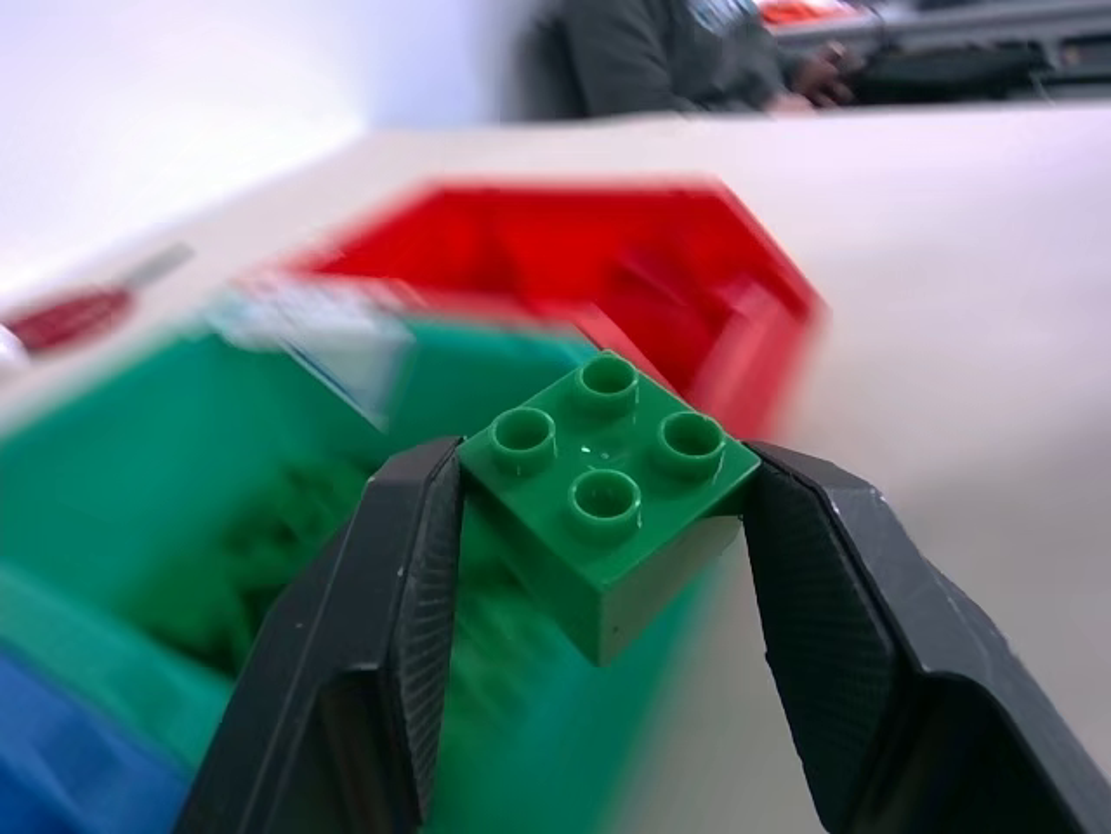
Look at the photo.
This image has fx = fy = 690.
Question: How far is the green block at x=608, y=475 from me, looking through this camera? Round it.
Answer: About 4 inches.

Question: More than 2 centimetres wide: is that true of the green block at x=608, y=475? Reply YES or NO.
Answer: YES.

